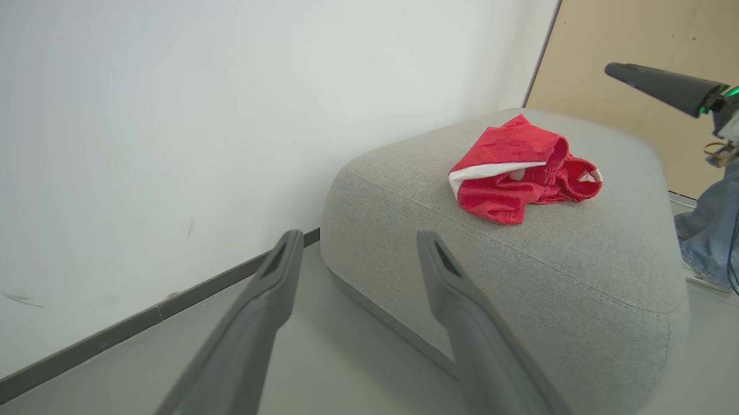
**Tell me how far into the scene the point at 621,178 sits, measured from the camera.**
54 cm

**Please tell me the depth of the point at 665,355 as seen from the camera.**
31 cm

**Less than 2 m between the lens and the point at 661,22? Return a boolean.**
true

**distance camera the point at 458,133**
70 cm

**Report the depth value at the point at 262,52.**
53 cm

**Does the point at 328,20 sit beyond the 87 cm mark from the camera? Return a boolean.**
false

